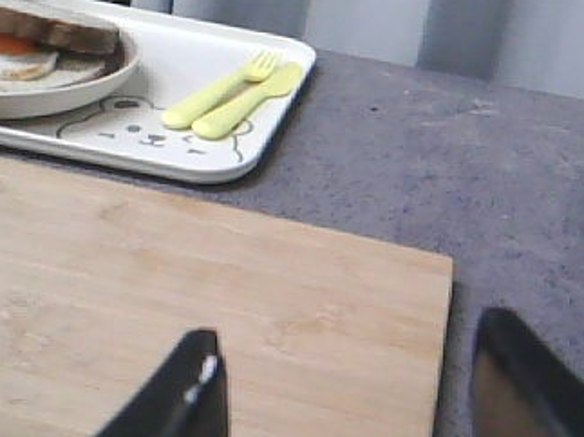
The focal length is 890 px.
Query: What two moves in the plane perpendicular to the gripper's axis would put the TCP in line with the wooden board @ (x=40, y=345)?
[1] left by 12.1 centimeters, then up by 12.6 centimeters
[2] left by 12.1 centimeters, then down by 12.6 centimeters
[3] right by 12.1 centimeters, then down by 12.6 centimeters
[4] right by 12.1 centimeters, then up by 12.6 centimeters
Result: 2
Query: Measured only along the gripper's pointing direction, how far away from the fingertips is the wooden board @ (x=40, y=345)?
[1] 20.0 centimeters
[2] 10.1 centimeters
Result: 1
